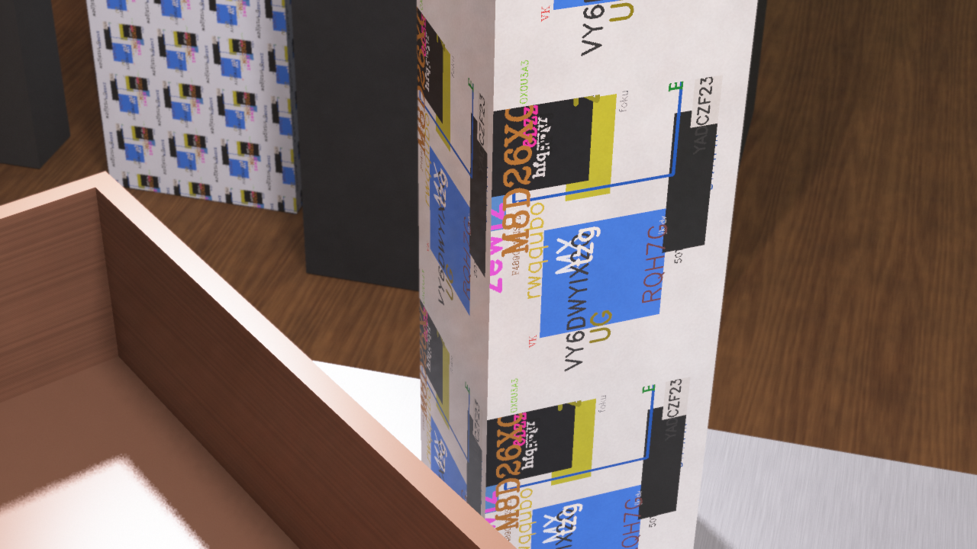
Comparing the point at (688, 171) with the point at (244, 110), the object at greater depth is the point at (244, 110).
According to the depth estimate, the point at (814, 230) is 2.408 meters from the camera.
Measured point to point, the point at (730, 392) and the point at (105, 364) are 1.562 meters apart.
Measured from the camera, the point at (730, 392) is 2.096 meters away.
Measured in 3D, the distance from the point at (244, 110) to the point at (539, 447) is 1.914 meters.
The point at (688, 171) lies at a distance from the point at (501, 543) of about 0.109 meters.
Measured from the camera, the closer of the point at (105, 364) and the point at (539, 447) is the point at (539, 447).
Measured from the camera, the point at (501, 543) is 0.426 meters away.
